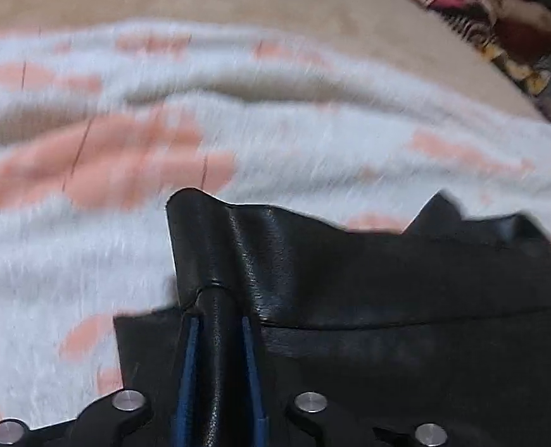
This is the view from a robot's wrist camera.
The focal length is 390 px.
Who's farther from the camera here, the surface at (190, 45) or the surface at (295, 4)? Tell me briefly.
The surface at (295, 4) is further.
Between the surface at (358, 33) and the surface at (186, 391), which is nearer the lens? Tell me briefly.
The closer one is the surface at (186, 391).
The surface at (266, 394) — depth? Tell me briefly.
8 centimeters.
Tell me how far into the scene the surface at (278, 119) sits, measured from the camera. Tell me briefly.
Roughly 30 centimeters.
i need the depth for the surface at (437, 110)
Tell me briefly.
Somewhere near 44 centimeters.
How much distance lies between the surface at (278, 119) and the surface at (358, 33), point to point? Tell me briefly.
Estimated: 43 centimeters.
